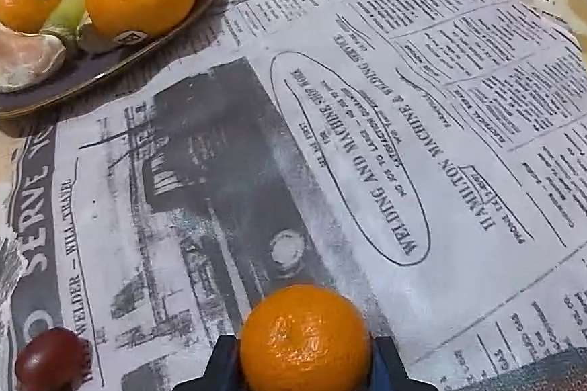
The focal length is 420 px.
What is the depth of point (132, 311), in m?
0.14
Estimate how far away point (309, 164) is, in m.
0.16
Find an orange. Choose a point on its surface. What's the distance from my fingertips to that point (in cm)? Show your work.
Where the fingertips would meet: at (304, 363), depth ≈ 12.9 cm
Orange: at (304, 348), depth ≈ 10.3 cm
Forward = object depth − fingertip depth = 10.3 − 12.9 = -2.6 cm
Right of the fingertips ≈ 0.0 cm
Down from the fingertips ≈ -1.2 cm
Straight-line distance = √(forward² + right² + down²) = √((-2.6)² + 0.0² + (-1.2)²) = 2.9 cm
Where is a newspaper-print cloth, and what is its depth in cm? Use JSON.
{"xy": [401, 117], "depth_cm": 16.2}
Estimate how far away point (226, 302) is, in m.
0.14
